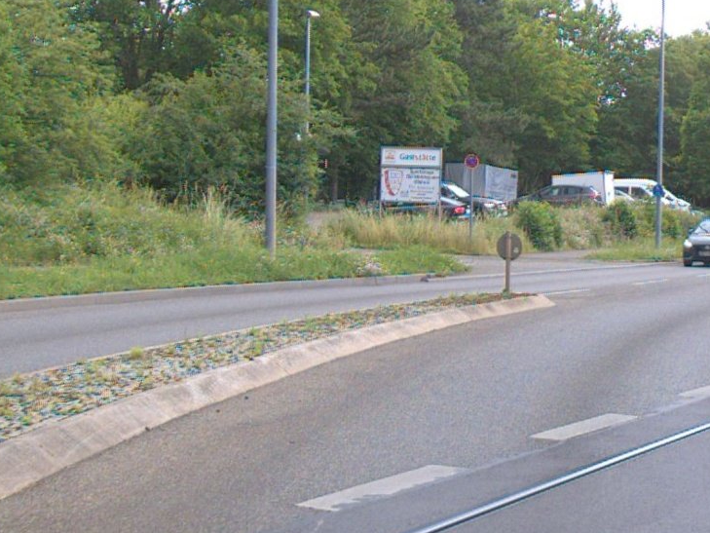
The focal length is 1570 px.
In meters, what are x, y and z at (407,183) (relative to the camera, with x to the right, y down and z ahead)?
(1.72, -2.55, 51.05)

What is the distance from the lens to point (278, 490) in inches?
330

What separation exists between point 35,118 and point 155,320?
13710 mm

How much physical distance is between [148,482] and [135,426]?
5.22 ft

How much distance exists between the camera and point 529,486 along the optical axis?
8623 millimetres

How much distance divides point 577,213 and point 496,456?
50998mm

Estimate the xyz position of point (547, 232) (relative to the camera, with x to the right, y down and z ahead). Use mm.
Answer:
(6664, -1103, 53977)

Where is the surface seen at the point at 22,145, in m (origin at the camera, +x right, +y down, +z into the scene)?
(-6.73, -2.37, 32.89)

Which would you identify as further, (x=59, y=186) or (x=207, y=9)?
(x=207, y=9)

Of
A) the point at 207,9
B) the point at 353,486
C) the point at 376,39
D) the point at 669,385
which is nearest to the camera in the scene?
the point at 353,486

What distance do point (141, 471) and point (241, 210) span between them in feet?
99.2

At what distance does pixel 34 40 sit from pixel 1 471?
2523 centimetres

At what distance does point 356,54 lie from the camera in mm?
70284

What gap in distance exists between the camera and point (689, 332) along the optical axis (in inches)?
804

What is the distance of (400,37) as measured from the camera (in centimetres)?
7435

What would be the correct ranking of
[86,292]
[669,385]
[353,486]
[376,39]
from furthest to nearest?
[376,39] → [86,292] → [669,385] → [353,486]

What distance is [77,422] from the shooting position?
9652 millimetres

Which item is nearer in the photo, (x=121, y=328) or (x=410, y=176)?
(x=121, y=328)

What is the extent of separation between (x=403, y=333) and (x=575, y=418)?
20.5 ft

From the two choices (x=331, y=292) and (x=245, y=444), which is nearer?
(x=245, y=444)

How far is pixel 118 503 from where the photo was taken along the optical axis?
314 inches

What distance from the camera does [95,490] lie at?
8159 millimetres

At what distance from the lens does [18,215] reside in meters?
29.8
